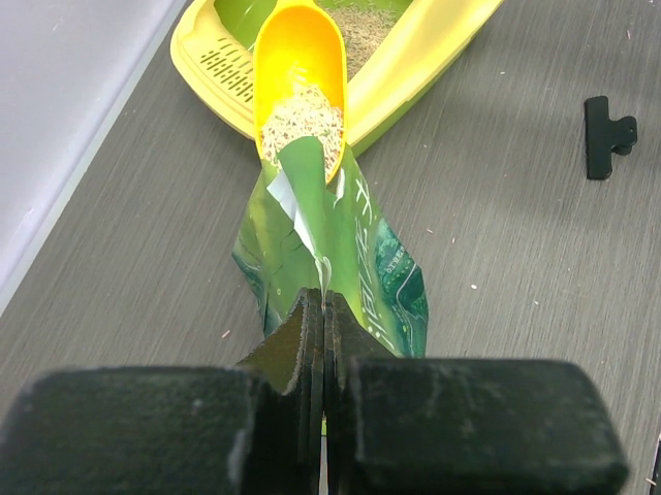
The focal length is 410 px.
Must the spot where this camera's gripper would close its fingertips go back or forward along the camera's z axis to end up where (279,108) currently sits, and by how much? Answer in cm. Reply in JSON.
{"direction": "forward", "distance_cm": 9.7}

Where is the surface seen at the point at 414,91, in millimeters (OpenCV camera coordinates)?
(83, -158, 403)

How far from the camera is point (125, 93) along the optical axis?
0.567m

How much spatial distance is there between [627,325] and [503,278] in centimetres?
12.1

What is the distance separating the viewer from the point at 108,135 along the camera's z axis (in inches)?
21.58

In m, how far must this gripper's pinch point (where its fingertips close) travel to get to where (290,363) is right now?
0.069

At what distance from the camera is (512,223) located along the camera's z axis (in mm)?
433

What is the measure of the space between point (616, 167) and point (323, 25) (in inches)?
14.49

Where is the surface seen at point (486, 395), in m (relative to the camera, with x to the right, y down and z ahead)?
(0.013, 0.012, 0.033)

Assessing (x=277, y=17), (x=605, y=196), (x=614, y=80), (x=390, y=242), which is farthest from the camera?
(x=614, y=80)

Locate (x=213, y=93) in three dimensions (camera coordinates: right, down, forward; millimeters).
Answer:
(-125, -166, 427)

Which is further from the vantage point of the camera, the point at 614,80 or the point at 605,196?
the point at 614,80

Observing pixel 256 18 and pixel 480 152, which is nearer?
pixel 480 152

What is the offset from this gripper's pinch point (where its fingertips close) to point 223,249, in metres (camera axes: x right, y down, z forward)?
(-0.123, -0.019, 0.325)

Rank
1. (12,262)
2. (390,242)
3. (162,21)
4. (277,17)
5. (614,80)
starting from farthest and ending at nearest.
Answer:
(162,21) > (12,262) > (614,80) > (390,242) > (277,17)

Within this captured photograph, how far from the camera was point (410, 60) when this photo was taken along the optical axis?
386 mm

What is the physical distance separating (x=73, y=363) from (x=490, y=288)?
47.1cm

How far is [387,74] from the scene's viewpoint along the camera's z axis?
1.244ft

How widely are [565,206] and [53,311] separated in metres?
0.601

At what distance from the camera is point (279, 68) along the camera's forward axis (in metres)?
0.257

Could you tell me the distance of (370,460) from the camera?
1.19 inches

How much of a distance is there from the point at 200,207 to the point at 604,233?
1.481 feet

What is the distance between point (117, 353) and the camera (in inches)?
17.99

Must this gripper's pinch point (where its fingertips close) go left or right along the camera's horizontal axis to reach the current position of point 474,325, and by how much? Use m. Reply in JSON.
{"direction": "right", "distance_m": 0.148}

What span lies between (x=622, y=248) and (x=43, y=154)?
69.0 centimetres

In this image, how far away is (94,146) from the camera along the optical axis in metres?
0.549
